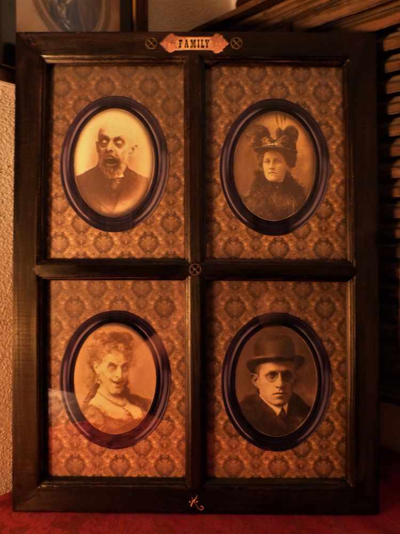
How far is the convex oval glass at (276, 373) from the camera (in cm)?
57.5
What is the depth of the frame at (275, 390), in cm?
57.5
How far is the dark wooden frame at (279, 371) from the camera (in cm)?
57.5
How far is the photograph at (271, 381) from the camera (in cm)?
57.5
